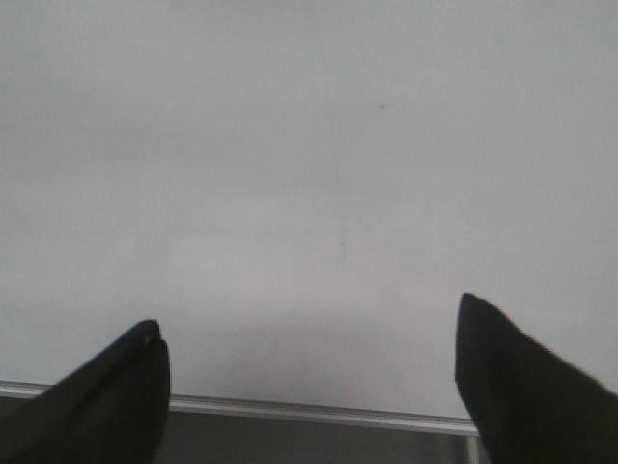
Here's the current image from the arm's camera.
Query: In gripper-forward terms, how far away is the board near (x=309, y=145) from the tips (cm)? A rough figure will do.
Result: About 18 centimeters
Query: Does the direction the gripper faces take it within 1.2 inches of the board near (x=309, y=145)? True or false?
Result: True
